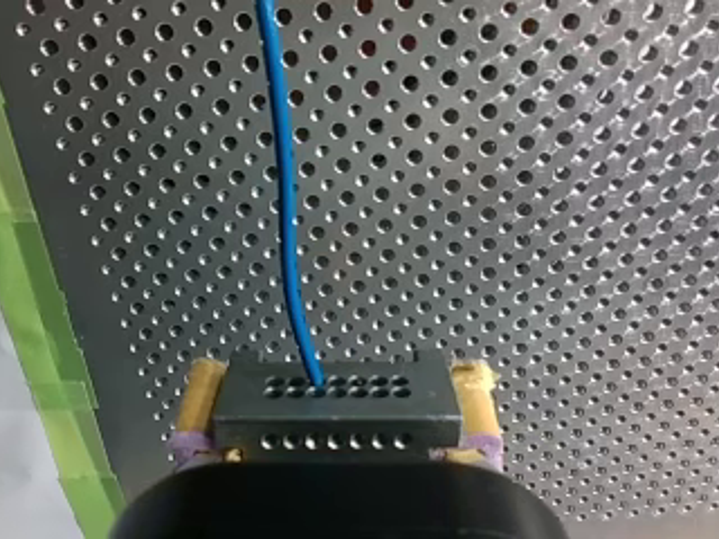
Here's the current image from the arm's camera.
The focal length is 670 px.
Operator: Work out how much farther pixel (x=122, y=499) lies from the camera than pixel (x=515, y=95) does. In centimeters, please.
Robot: About 14.8 cm.
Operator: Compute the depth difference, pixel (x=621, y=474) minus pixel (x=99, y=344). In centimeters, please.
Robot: About 7.2 cm.
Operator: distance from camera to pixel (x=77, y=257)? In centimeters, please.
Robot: About 40.2 cm.
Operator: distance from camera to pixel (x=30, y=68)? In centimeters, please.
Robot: About 34.5 cm.
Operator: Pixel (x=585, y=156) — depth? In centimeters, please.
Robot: About 38.3 cm.
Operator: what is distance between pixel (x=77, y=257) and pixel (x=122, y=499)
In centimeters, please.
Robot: About 21.4 cm.
